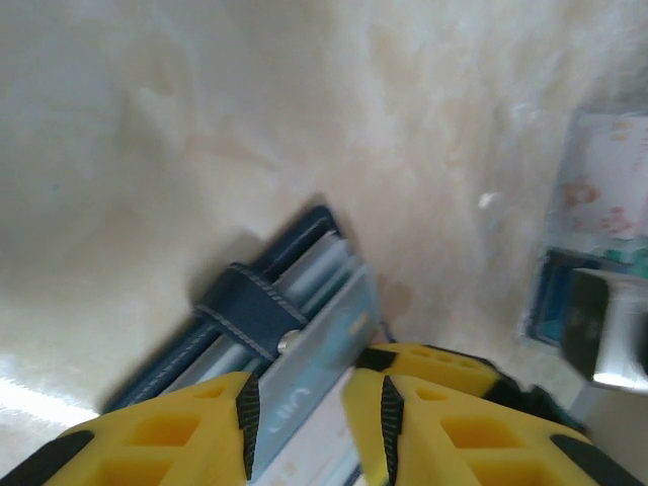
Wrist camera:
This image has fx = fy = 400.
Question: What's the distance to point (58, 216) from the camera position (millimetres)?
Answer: 98

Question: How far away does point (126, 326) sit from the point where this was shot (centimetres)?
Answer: 11.8

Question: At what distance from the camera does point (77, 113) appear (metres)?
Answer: 0.094

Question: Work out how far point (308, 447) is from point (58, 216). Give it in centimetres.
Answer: 16.0

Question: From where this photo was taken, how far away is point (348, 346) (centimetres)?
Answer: 17.1

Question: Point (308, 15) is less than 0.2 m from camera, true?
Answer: Yes.

